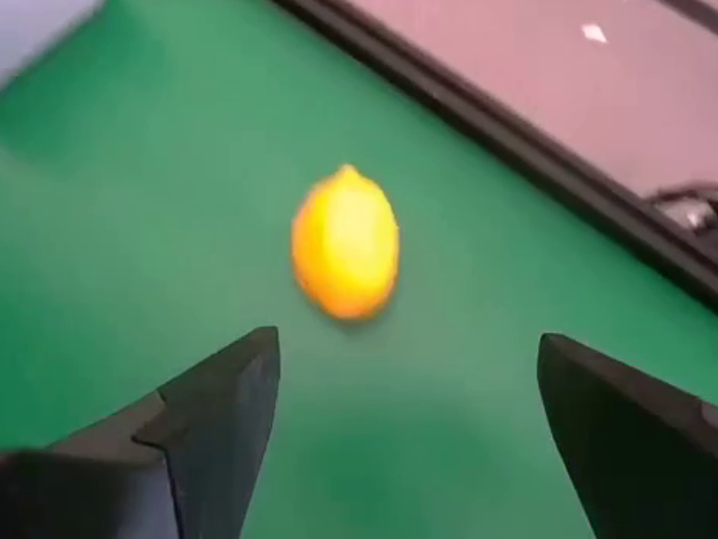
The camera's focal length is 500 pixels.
Operator: Moving forward 0.05 m along where it's aimed, does the hand stay short of the yellow lemon? (yes/no)
Robot: yes
Operator: The yellow lemon right of the gripper? (yes/no)
Robot: no
